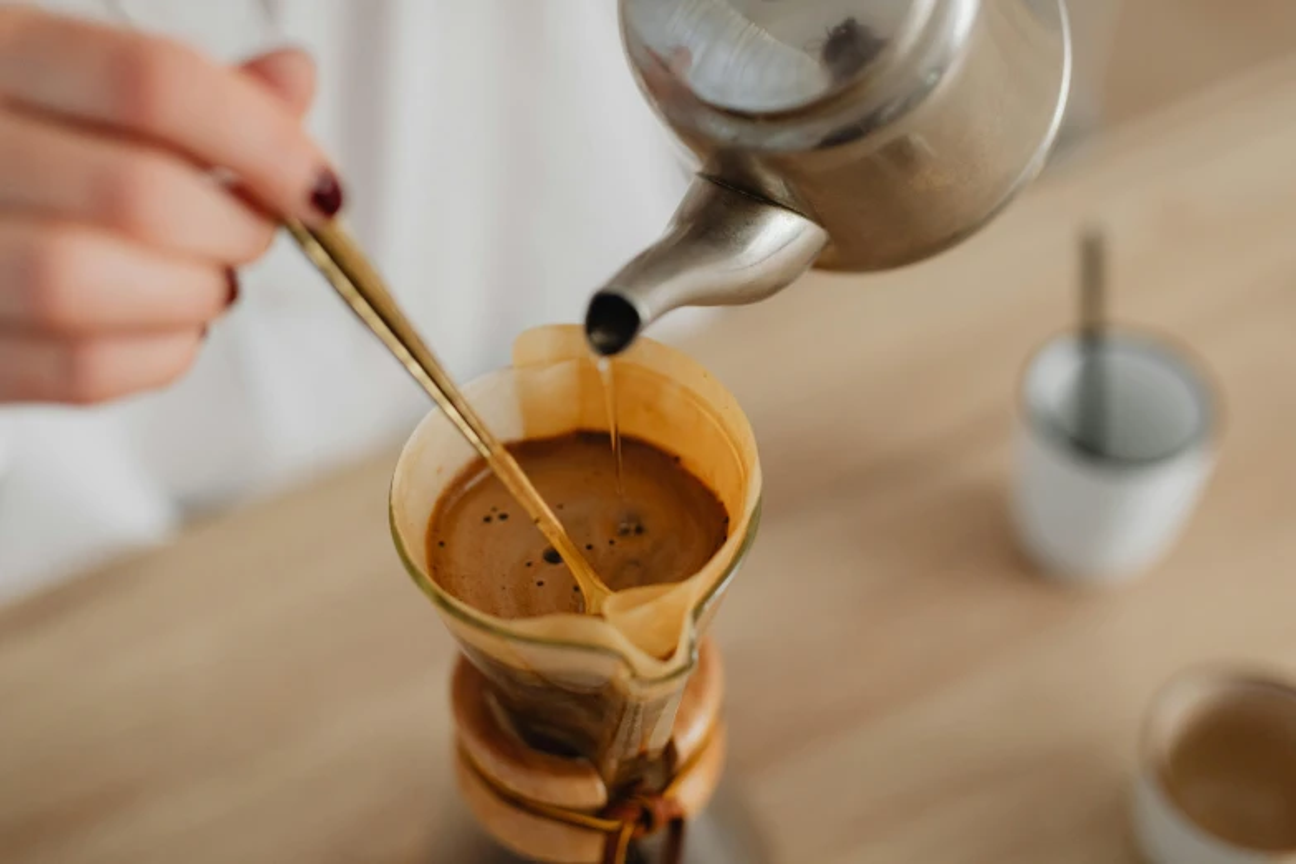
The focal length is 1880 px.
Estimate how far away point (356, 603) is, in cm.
91.2
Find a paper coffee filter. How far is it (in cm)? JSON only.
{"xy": [633, 621], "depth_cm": 54.2}
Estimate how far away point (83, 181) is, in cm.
68.6
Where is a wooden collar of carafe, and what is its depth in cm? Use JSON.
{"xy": [575, 787], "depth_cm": 60.0}
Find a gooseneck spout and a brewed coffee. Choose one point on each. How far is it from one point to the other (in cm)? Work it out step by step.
Gooseneck spout: pixel (705, 264), depth ≈ 54.8 cm
Brewed coffee: pixel (590, 515), depth ≈ 61.4 cm
Offset across the image ≈ 8.4 cm
Depth offset = 61.4 - 54.8 = 6.6 cm
Distance = √(offset across the image² + depth offset²) = √(8.4² + 6.6²) = 10.7 cm
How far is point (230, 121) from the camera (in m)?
0.682
